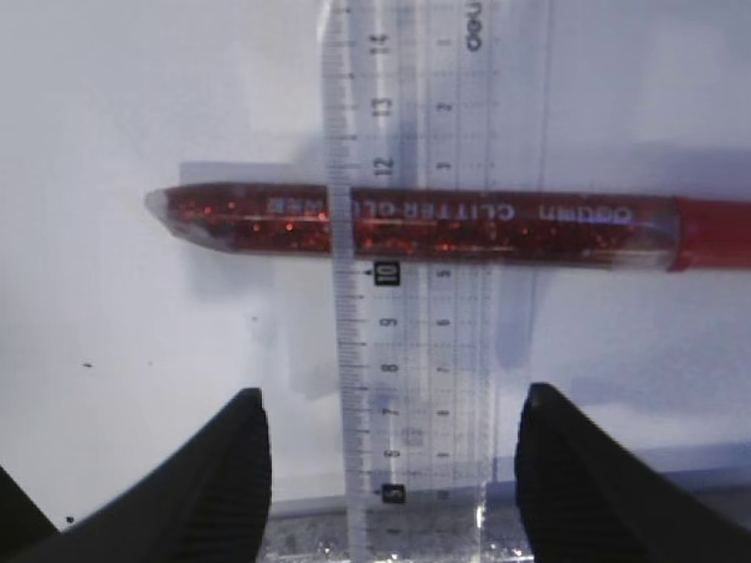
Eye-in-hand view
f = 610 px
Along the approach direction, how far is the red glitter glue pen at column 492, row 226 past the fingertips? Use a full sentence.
Along the tool axis, the red glitter glue pen at column 492, row 226 sits beyond the tool tip by 0.9 centimeters.
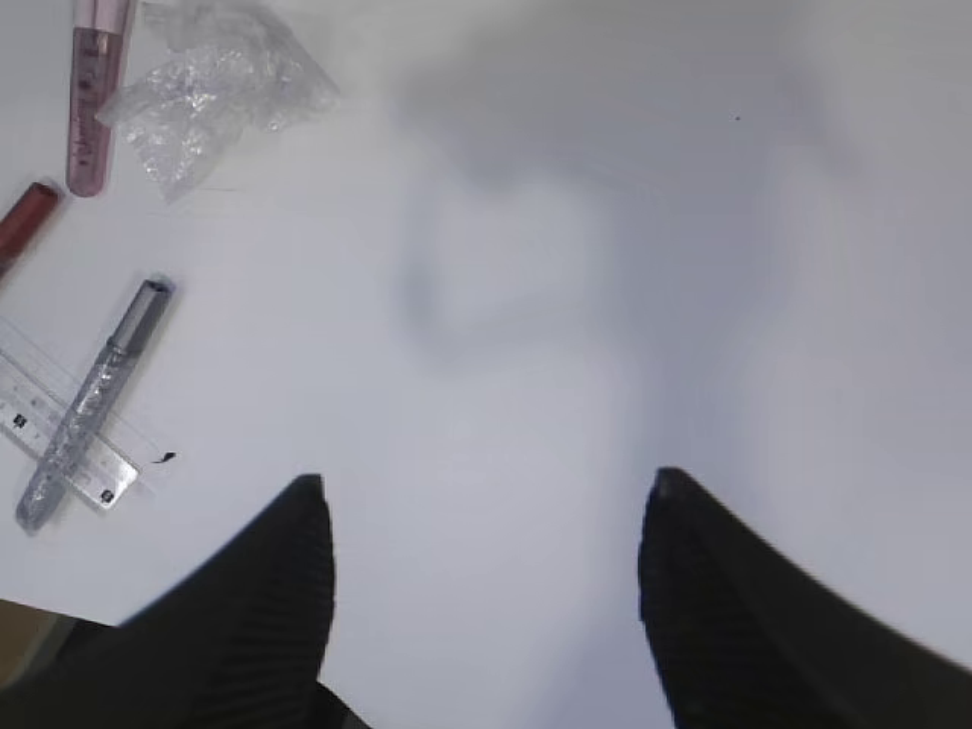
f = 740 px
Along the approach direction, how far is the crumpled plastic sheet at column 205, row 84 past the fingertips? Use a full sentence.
Along the tool axis, the crumpled plastic sheet at column 205, row 84 sits beyond the tool tip by 23.4 centimeters.
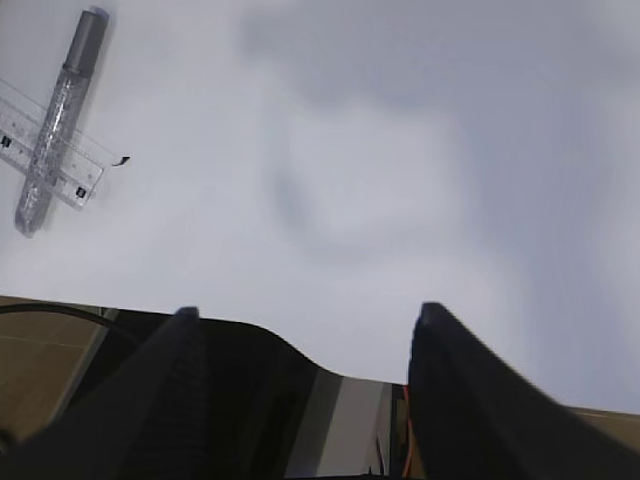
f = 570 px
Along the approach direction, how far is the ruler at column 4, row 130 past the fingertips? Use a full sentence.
Along the tool axis, the ruler at column 4, row 130 sits beyond the tool tip by 21.1 centimeters.
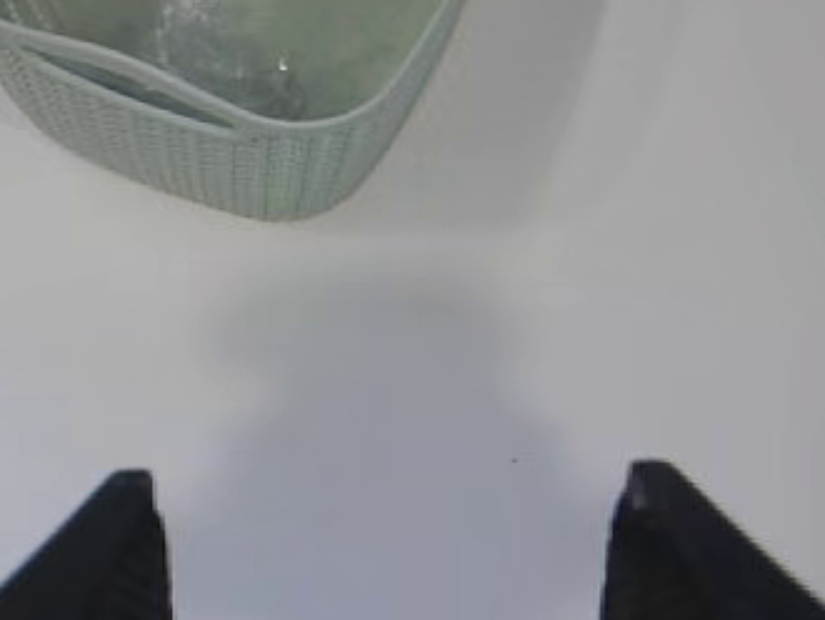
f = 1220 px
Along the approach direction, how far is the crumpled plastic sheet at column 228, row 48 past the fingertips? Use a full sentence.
Along the tool axis, the crumpled plastic sheet at column 228, row 48 sits beyond the tool tip by 35.7 centimeters.
